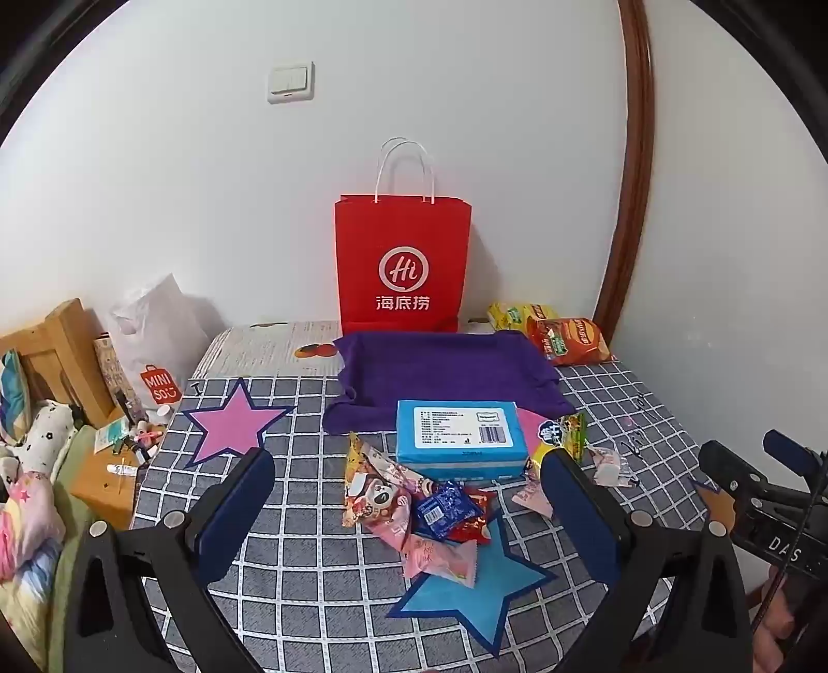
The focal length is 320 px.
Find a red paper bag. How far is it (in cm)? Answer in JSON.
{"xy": [401, 248], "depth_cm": 49.9}
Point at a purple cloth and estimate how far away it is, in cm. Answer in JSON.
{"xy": [389, 367], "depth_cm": 53.9}
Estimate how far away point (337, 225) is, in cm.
46.3
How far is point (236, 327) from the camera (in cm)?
63.7
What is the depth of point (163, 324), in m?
0.470
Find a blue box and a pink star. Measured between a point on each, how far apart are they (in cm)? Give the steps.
Blue box: pixel (444, 440), depth ≈ 34.4 cm
Pink star: pixel (234, 426), depth ≈ 40.8 cm
Offset in the image plane ≈ 29.4 cm
Depth offset = 40.8 − 34.4 = 6.4 cm
Total distance = √(offset in the image plane² + depth offset²) = √(29.4² + 6.4²) = 30.1 cm
